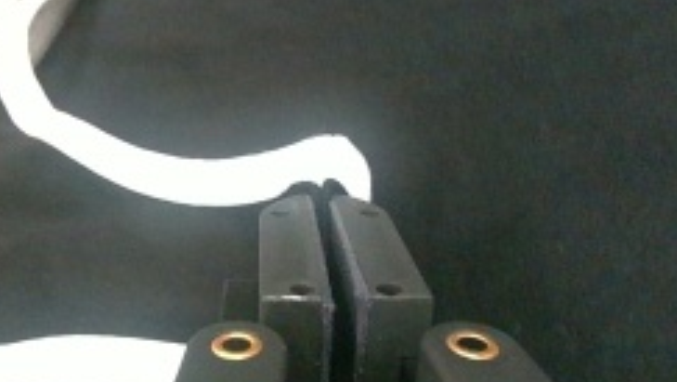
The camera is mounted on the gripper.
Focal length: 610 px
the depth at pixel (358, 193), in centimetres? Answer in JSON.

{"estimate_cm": 11.8}

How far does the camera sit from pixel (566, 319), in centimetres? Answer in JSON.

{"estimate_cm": 11.3}

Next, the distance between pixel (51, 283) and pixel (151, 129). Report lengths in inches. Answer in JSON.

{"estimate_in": 2.2}

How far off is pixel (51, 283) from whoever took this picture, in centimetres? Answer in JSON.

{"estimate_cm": 11.6}

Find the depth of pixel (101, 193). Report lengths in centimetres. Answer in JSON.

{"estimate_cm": 13.5}

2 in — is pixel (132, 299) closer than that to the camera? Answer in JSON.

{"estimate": false}

